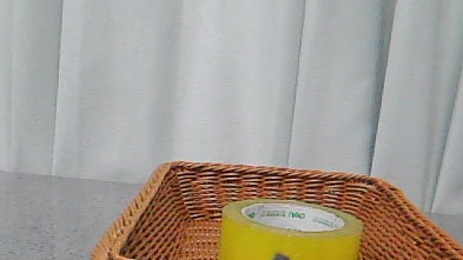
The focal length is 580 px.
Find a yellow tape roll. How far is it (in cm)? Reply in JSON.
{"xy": [319, 237], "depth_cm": 40.9}
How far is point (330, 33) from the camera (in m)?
0.749
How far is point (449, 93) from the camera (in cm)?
78.3
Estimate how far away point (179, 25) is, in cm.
75.0
